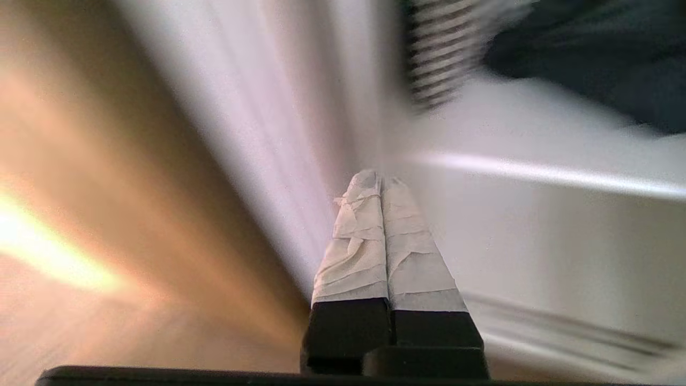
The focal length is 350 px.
### How far from the garment at (x=589, y=54) is point (x=574, y=160)?
1: 0.079 m
2: 0.135 m
2

### Tell me the distance between the camera and point (x=154, y=325).
1: 0.959 m
2: 1.883 m
3: 0.685 m
4: 1.344 m
1

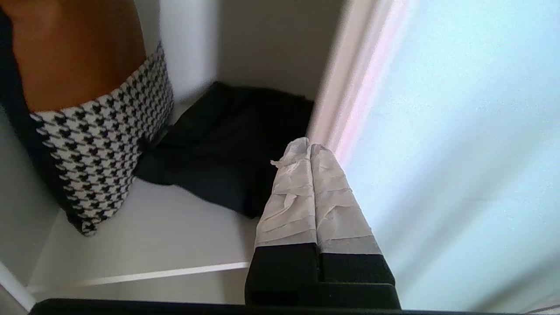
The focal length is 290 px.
### How far from point (x=96, y=255) is point (x=208, y=265)?
1: 0.170 m
2: 0.299 m
1

### Tell me the distance between the camera and point (x=194, y=172).
1: 0.881 m
2: 0.507 m
2

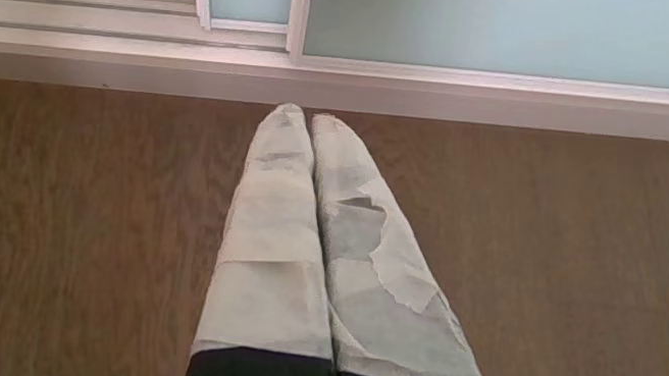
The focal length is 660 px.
### How far from point (x=106, y=145) is point (x=240, y=124)?
1: 0.110 m
2: 0.227 m
3: 0.158 m
3

### Tell me the distance between the camera and point (x=106, y=145).
1: 0.397 m
2: 0.740 m
2

